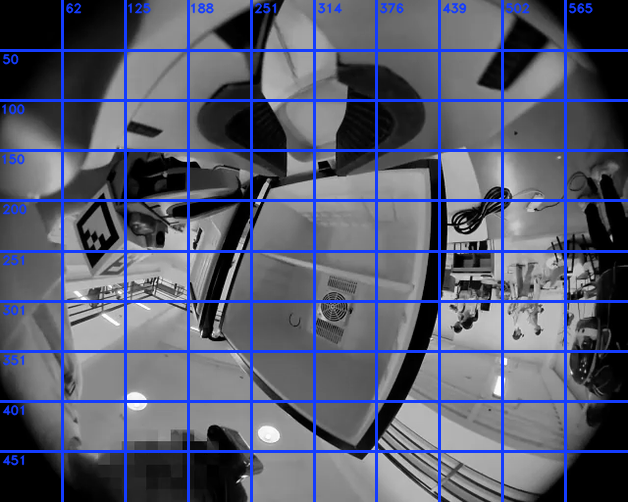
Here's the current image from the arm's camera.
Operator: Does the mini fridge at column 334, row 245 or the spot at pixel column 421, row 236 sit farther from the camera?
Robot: the mini fridge at column 334, row 245
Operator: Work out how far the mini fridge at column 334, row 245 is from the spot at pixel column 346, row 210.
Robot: approx. 133 millimetres
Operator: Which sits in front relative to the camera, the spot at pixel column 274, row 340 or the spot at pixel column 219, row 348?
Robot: the spot at pixel column 274, row 340
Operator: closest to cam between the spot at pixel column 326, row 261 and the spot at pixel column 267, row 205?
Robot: the spot at pixel column 267, row 205
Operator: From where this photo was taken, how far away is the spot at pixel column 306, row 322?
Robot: approx. 431 millimetres
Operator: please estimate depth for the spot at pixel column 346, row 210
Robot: approx. 374 millimetres
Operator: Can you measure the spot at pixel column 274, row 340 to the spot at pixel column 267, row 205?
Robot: approx. 384 millimetres
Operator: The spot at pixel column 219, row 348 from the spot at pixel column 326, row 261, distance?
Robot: approx. 5870 millimetres
